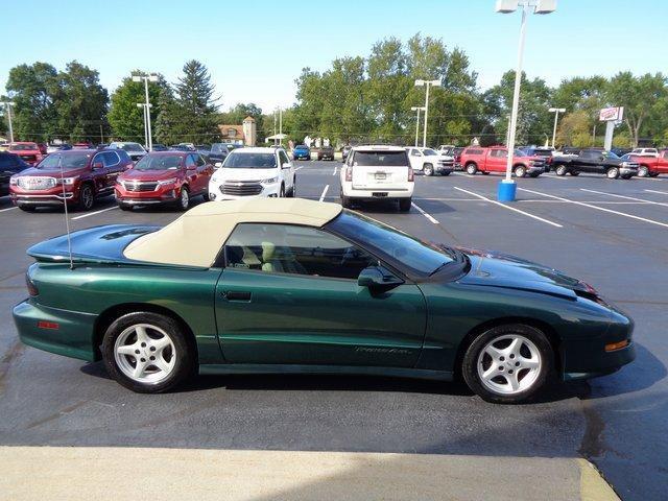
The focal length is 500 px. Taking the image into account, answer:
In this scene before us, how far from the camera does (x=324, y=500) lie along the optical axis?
2.52m

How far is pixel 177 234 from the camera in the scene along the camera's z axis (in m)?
3.80

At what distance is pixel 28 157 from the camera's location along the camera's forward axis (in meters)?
30.8

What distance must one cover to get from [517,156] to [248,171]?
2362 centimetres

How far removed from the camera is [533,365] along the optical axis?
355 cm

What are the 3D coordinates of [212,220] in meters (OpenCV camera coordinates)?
(-0.92, -0.22, 3.80)

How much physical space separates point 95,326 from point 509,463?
290 cm

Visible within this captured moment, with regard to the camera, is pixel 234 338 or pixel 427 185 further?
pixel 427 185

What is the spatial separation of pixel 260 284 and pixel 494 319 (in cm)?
163

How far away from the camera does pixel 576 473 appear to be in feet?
9.11

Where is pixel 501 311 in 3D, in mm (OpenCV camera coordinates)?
(1142, 416, 3430)

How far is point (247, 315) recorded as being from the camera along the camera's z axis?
3.47 m

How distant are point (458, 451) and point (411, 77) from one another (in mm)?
80585

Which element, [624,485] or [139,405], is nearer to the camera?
[624,485]

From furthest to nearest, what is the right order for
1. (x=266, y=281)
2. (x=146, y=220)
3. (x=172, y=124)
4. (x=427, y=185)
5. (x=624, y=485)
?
(x=172, y=124) → (x=427, y=185) → (x=146, y=220) → (x=266, y=281) → (x=624, y=485)

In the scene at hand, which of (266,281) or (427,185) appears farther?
(427,185)

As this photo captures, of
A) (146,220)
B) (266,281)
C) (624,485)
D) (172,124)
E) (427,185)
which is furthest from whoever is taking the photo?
(172,124)

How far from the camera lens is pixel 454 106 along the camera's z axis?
79.0 metres

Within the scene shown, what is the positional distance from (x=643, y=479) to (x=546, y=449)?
50cm

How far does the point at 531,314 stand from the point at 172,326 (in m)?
2.49

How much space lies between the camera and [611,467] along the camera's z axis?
286 cm

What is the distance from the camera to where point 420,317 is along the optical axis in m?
3.43

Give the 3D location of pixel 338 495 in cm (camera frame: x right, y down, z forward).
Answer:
(2, 125, 256)
